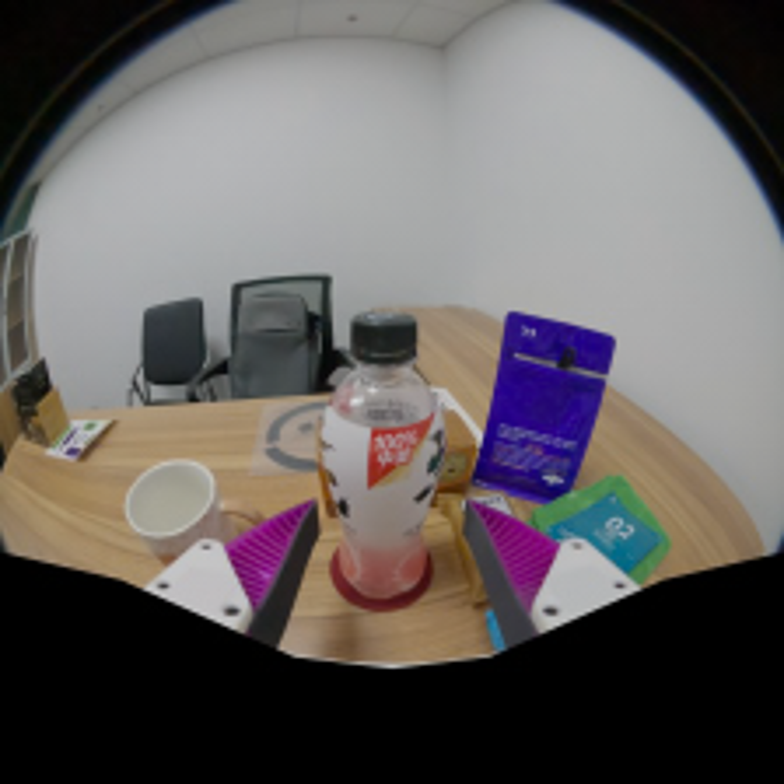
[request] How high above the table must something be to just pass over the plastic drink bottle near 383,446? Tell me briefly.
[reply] Its top is 21.3 centimeters up.
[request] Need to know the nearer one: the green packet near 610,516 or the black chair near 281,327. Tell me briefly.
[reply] The green packet is nearer the lens.
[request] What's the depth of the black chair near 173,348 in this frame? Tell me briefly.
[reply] It's about 113.0 centimeters away.
